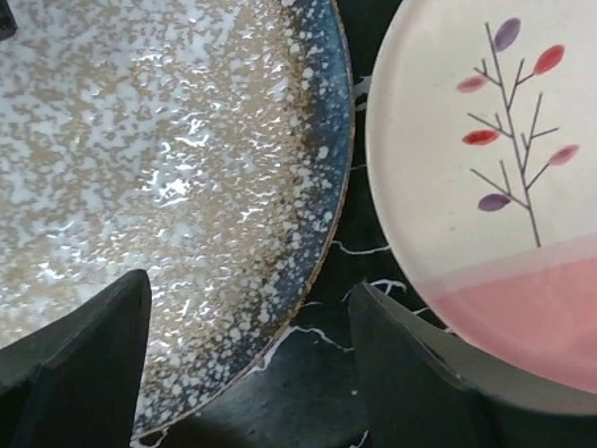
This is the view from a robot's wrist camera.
To get rid of the part of the pink-cream plate located at (517, 127) with a single half-width crop, which side should I cut away, right or left?
Answer:
Right
Which side edge of the image, right or left, would the speckled plate located at (159, 124) reach if pushed sideways along the longest route out?
Answer:
Right
